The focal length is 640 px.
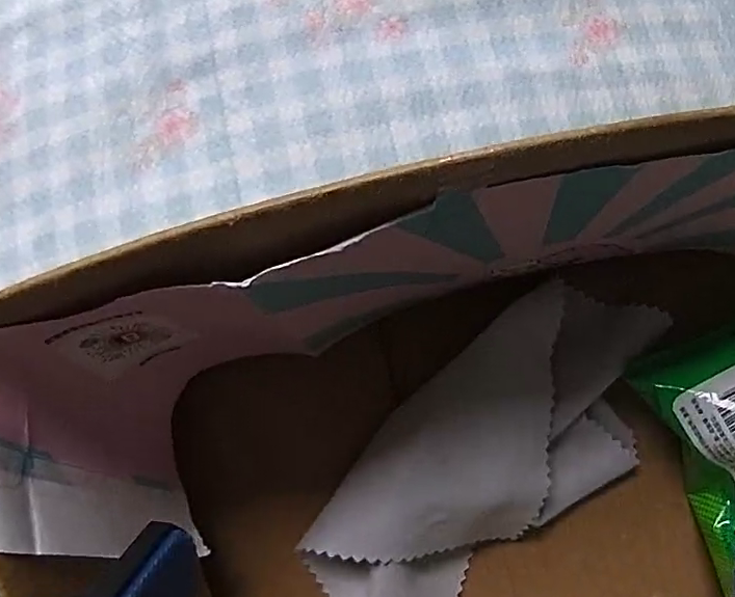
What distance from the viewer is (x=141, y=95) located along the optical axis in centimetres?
22.3

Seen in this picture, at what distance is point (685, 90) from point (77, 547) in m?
0.24

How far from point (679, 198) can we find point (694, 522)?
0.381ft

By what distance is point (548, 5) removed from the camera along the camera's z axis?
220 mm

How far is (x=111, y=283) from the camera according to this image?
116 mm

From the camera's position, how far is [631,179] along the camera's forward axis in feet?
0.41

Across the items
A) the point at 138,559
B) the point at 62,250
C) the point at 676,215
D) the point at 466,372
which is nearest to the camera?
the point at 138,559

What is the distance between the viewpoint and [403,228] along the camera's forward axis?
0.12m

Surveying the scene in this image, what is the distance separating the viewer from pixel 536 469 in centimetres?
17.7

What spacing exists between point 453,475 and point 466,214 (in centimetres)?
8.2

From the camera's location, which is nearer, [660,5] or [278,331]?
[278,331]

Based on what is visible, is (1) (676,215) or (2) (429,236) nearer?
(2) (429,236)

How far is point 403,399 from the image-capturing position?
0.634ft

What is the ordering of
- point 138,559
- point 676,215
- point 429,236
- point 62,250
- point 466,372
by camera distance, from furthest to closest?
point 62,250
point 466,372
point 676,215
point 429,236
point 138,559

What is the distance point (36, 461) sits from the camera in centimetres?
12.4

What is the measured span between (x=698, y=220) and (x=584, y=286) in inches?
1.72

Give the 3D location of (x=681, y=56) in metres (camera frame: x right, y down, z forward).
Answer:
(0.117, -0.097, 0.215)

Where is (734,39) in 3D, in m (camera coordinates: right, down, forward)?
(0.144, -0.110, 0.215)

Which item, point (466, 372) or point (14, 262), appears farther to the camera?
point (14, 262)

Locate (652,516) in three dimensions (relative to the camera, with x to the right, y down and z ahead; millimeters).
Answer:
(93, 72, 189)

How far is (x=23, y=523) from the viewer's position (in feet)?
0.37

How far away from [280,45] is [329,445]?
14.3 cm

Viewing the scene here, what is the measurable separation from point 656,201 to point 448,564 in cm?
12.4
